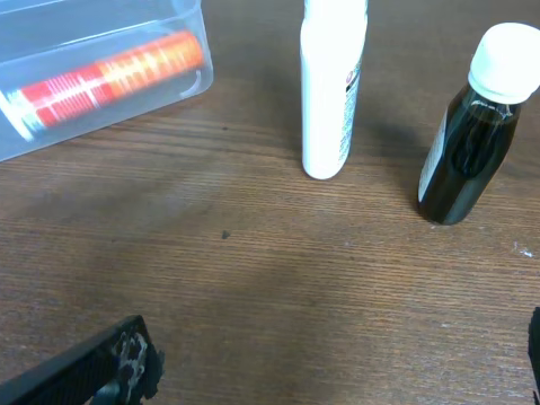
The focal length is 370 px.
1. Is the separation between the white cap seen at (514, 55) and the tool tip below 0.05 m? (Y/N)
N
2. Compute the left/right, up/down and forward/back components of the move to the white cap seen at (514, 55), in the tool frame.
0.077 m to the right, 0.064 m up and 0.089 m forward
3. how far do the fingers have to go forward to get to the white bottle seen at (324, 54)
approximately 0.113 m
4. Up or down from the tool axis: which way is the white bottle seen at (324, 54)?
up
